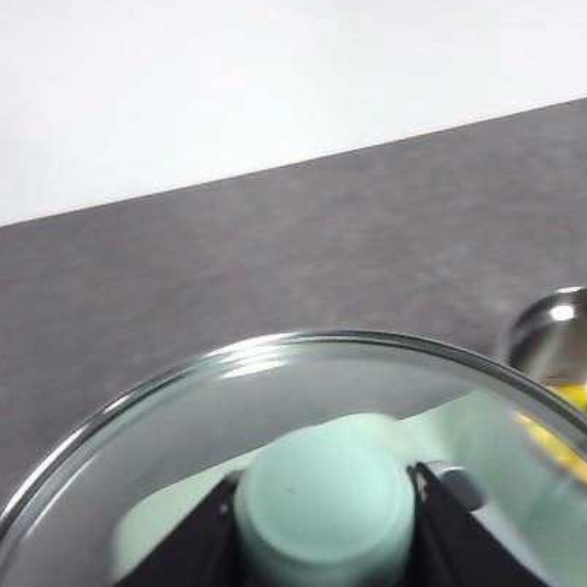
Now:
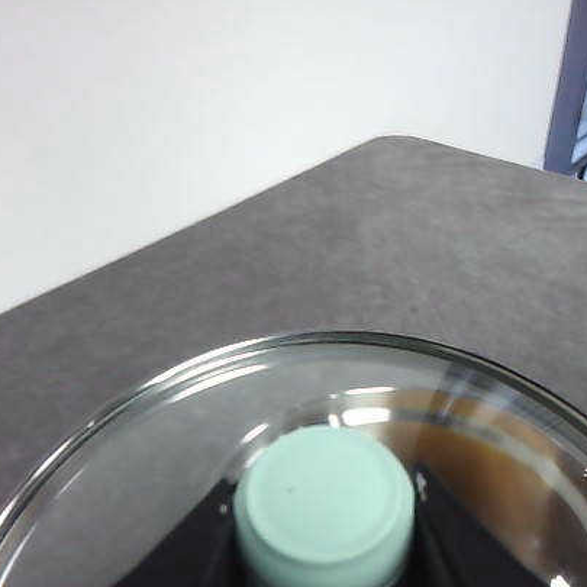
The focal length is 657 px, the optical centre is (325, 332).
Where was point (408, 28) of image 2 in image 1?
out of view
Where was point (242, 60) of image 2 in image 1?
out of view
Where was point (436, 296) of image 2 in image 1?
out of view
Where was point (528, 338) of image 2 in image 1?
out of view
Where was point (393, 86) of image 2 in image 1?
out of view
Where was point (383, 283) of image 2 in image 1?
out of view
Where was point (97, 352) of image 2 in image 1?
[373, 213]
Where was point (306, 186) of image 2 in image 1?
[577, 114]
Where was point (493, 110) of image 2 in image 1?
out of view
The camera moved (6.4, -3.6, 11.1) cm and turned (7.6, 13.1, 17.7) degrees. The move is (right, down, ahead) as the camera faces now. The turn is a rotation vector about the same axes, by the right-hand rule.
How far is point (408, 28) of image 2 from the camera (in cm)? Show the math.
In image 1: out of view, so can't triangulate
Depth by eye ≈ 91.1 cm
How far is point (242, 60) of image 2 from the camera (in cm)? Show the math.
In image 1: out of view, so can't triangulate
Depth by eye ≈ 71.1 cm
